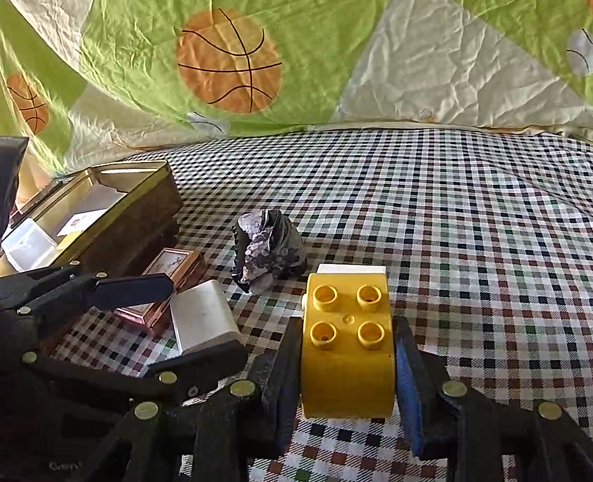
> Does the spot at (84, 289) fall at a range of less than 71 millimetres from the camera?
No
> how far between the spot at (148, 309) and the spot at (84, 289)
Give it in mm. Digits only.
54
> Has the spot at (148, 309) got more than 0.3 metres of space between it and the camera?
No
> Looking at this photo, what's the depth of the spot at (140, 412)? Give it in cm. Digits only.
6.8
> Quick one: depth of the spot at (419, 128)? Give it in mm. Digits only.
395
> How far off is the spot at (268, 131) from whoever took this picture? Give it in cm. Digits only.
45.7
